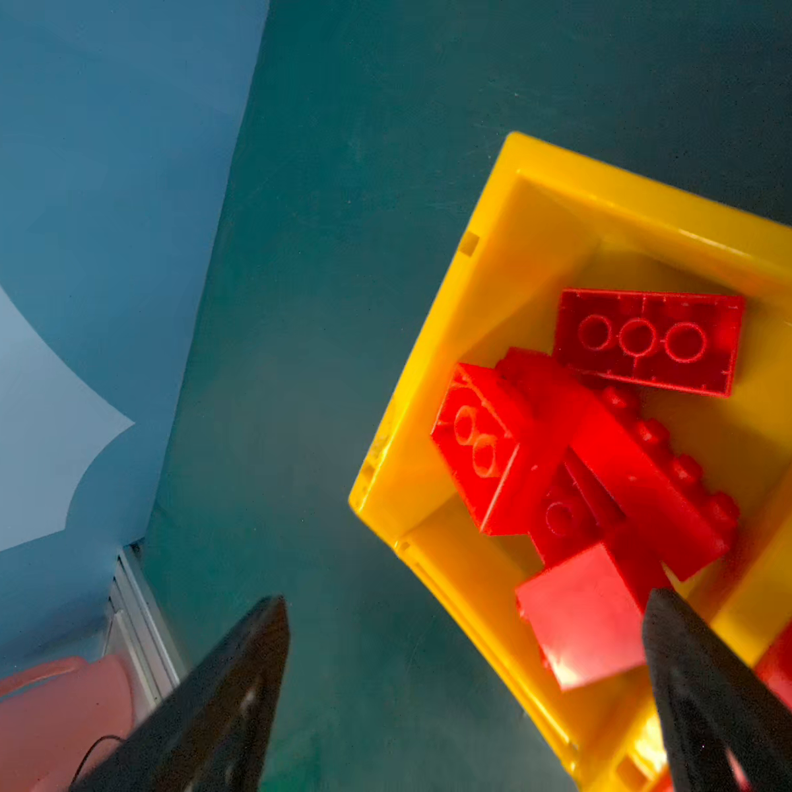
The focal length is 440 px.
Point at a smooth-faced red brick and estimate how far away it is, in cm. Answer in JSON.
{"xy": [586, 631], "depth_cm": 12.8}
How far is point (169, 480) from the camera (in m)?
0.455
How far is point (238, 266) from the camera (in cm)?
38.1
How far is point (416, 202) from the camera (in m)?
0.259
